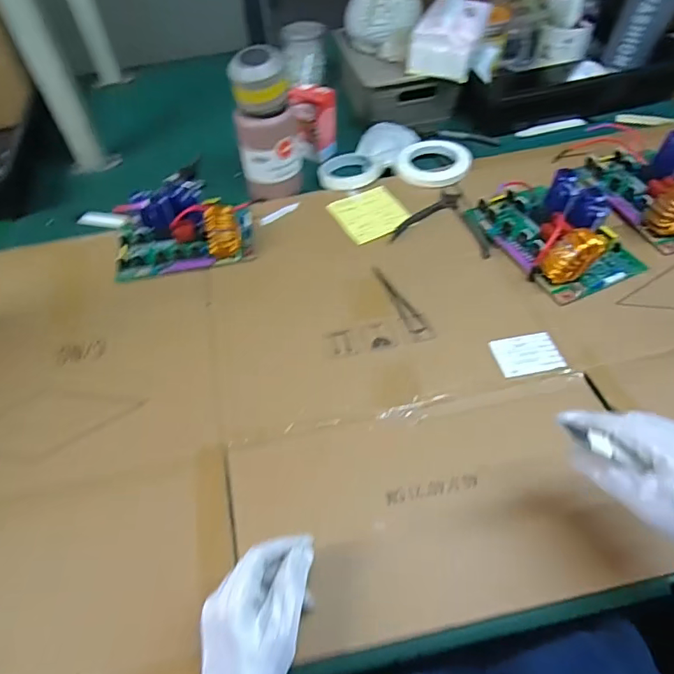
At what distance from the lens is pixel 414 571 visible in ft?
1.382

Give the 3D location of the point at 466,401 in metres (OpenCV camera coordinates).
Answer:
(0.137, 0.070, 0.524)

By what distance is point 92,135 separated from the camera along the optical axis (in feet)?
2.608

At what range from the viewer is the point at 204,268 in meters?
0.657

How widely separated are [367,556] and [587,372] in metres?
0.314

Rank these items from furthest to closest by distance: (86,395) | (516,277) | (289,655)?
(516,277)
(86,395)
(289,655)

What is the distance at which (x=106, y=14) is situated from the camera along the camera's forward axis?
94.1 centimetres

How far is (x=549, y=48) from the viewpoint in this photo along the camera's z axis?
909 mm

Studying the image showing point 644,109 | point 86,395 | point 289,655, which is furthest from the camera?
point 644,109

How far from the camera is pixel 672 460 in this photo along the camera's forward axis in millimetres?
334

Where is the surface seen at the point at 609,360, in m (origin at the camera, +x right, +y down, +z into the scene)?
(0.299, 0.027, 0.551)

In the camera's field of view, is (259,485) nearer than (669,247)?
Yes

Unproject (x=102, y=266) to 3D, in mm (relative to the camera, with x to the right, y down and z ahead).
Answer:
(-336, -99, 663)

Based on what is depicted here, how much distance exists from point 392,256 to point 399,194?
0.139 m

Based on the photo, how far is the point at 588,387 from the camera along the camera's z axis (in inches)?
20.72

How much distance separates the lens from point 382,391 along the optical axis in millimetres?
531

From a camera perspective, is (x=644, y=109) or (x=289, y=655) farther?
(x=644, y=109)

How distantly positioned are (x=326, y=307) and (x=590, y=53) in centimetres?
75.7

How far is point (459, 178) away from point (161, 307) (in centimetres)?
48.2

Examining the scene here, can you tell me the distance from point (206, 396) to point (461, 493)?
285mm

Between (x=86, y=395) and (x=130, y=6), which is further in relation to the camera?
(x=130, y=6)

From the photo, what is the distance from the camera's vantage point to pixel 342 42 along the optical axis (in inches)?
34.66

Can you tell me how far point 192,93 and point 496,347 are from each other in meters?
0.836
